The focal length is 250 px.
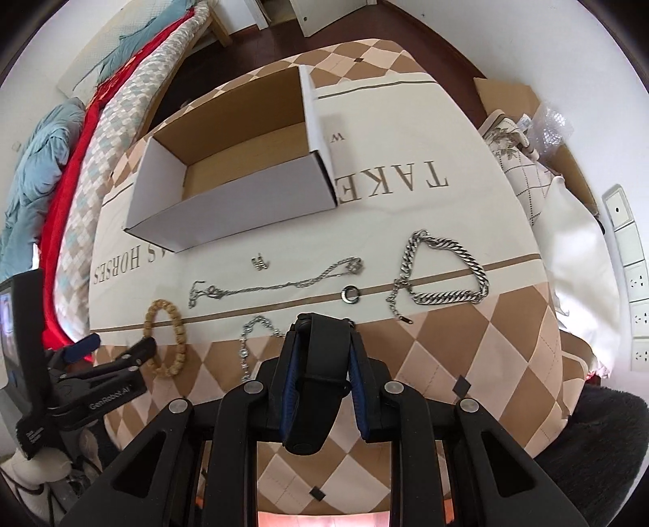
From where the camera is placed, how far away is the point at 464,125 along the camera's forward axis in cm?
19.0

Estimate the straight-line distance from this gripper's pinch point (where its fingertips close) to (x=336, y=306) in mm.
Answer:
56

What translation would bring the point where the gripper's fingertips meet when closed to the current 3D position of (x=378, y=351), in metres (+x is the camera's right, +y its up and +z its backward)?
(0.039, -0.018, -0.040)

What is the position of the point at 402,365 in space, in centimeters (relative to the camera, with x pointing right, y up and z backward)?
(5.7, -6.4, -16.3)

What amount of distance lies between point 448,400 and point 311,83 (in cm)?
27.7

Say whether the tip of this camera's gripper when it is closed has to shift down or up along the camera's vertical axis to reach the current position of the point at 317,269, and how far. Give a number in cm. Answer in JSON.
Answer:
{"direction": "up", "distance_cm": 4.1}

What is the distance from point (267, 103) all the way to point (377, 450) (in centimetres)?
31.8

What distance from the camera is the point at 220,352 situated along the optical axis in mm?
197

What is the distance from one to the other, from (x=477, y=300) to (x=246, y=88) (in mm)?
267

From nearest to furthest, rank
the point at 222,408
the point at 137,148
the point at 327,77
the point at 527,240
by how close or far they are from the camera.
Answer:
the point at 222,408, the point at 527,240, the point at 327,77, the point at 137,148

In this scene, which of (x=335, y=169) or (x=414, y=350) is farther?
(x=335, y=169)

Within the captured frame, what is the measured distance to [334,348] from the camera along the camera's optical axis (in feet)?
0.325

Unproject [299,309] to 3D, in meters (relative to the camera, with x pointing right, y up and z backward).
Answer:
(-0.017, -0.026, -0.188)

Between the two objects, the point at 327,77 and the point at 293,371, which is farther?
the point at 327,77

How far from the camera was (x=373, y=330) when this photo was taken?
173 mm

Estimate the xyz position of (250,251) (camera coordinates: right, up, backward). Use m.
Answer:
(-0.062, 0.021, -0.209)

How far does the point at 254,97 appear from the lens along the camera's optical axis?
0.188 m

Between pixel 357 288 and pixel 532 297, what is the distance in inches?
5.73

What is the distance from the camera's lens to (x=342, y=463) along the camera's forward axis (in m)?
0.155

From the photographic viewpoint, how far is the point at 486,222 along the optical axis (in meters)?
0.168

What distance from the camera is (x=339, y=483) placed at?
15.1cm

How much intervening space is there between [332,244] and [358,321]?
0.063 metres

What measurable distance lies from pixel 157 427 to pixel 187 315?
0.184 m

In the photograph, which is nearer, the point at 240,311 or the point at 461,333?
the point at 461,333

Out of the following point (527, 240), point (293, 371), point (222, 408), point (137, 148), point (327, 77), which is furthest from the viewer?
point (137, 148)

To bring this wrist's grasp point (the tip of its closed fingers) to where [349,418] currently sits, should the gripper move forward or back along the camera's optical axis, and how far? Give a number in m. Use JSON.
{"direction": "forward", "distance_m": 0.034}

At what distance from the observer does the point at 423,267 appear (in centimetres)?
17.4
